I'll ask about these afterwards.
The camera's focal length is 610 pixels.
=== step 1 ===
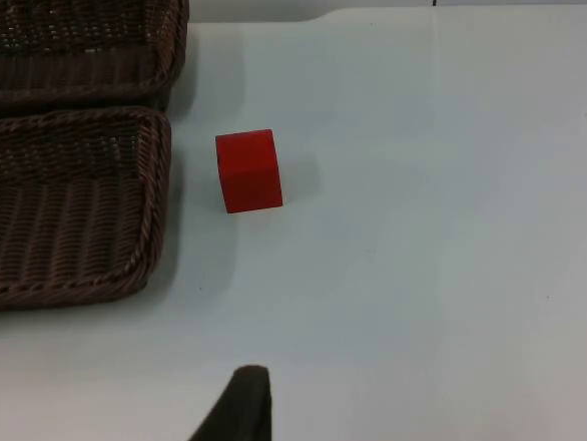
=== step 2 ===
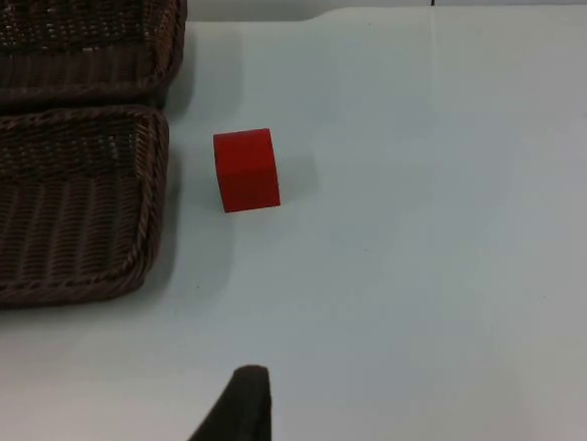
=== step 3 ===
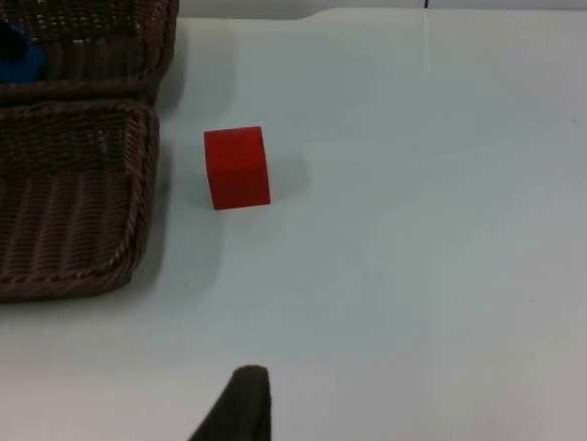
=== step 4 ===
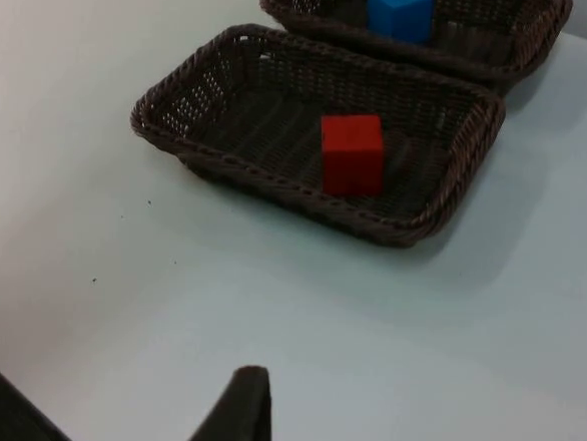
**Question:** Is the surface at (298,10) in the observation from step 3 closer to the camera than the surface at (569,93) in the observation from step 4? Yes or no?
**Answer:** no

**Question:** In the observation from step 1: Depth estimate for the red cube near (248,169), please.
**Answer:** 495 millimetres

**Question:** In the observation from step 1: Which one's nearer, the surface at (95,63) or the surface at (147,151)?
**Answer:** the surface at (147,151)

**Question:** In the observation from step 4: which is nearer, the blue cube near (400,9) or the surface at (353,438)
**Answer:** the surface at (353,438)

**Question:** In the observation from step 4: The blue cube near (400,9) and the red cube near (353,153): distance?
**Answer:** 218 millimetres

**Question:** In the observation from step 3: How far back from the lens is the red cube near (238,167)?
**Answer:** 493 millimetres

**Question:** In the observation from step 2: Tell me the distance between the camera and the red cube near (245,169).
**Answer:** 495 millimetres

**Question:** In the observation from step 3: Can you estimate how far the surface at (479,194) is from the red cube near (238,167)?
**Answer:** 208 millimetres

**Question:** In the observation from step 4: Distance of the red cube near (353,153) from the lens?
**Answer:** 494 millimetres

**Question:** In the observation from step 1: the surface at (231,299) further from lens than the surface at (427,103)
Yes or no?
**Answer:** no

